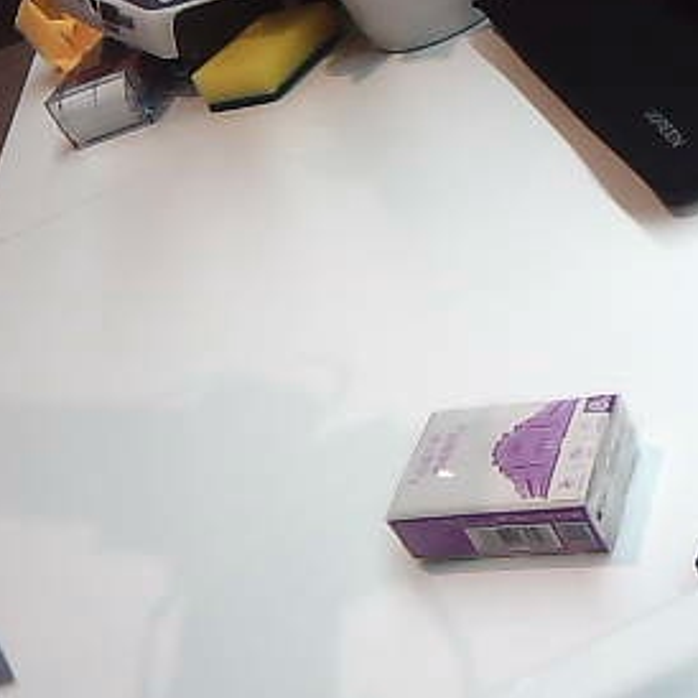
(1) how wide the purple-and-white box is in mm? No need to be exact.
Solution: 54mm
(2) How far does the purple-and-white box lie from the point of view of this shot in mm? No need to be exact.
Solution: 387mm
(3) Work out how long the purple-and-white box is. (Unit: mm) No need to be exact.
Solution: 80mm
